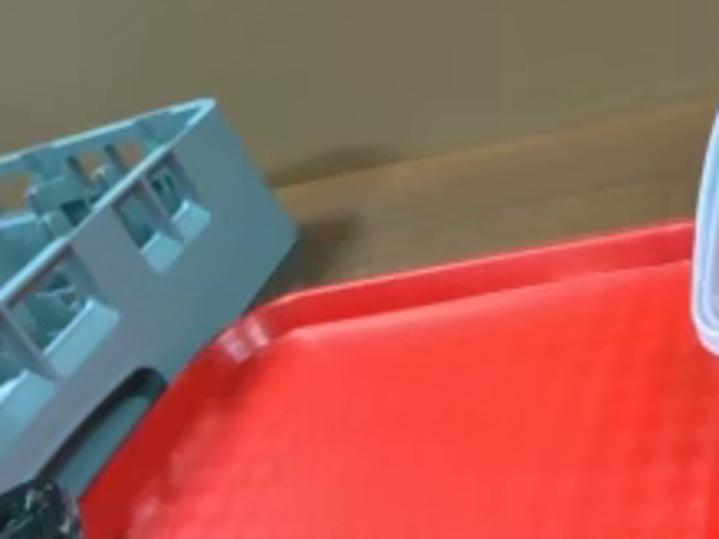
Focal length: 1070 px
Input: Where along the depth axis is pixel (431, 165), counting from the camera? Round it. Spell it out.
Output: Sixty-nine centimetres
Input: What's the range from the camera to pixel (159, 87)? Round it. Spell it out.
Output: Seventy-eight centimetres
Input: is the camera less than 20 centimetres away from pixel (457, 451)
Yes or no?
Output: No
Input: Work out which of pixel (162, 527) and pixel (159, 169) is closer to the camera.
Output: Pixel (162, 527)
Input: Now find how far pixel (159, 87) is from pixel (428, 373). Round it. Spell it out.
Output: Thirty-eight centimetres
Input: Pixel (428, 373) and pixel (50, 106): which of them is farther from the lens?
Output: Pixel (50, 106)
